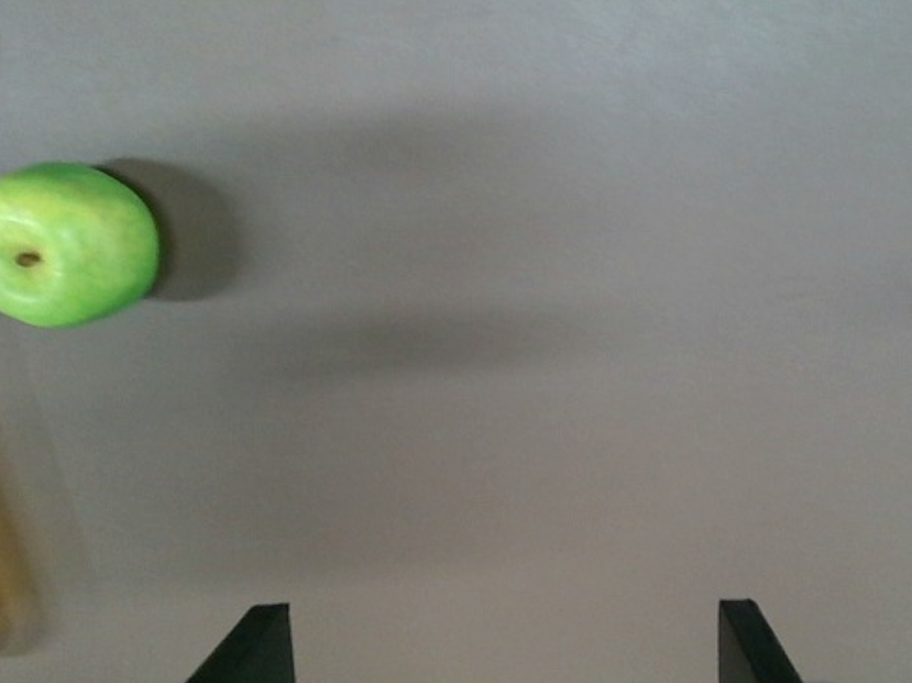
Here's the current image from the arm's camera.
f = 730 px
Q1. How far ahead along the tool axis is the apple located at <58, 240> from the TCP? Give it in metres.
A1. 0.182 metres

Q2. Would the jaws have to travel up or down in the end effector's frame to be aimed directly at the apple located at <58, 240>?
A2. up

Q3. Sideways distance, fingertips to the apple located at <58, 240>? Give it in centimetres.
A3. 21.6 centimetres to the left

